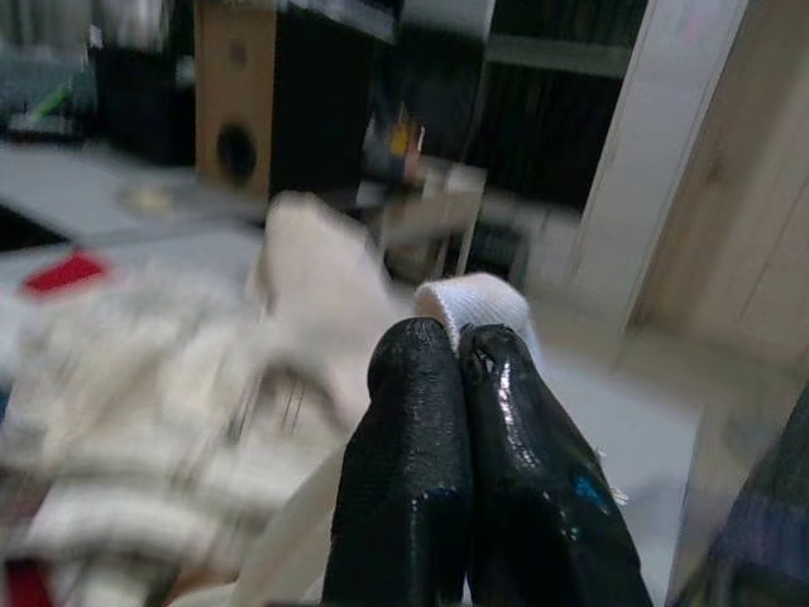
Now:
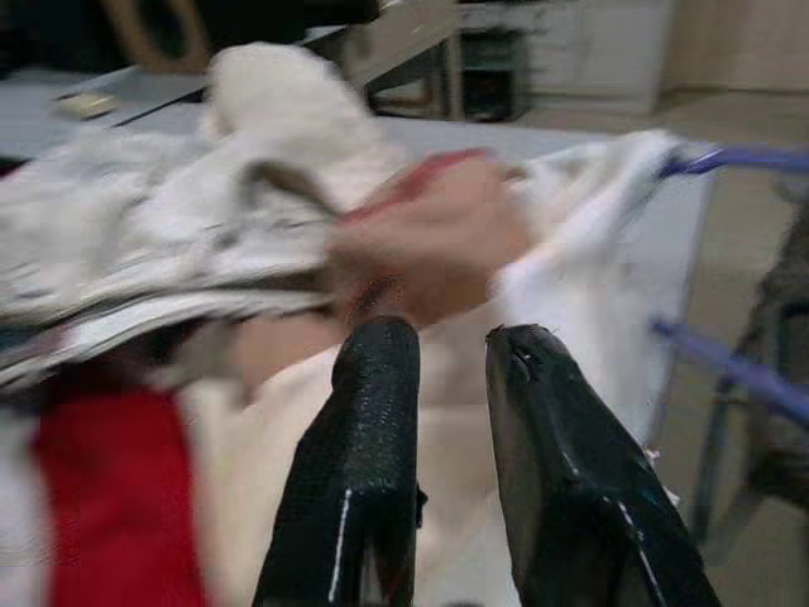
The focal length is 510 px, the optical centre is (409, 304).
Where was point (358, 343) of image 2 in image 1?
on the gripper
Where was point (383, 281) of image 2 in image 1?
hidden
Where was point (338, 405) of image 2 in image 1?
on the gripper
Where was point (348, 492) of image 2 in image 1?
on the gripper
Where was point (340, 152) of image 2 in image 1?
hidden
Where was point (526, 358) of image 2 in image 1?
on the gripper
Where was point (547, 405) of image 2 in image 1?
on the gripper
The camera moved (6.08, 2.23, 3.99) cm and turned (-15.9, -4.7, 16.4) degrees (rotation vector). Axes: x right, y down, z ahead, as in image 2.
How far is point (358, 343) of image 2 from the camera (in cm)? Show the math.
Match in image 1: it moves with the camera, so can't triangulate
Estimated depth ≈ 8.2 cm
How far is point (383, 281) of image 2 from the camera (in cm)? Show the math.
Match in image 1: hidden, so can't triangulate
Estimated depth ≈ 17.4 cm
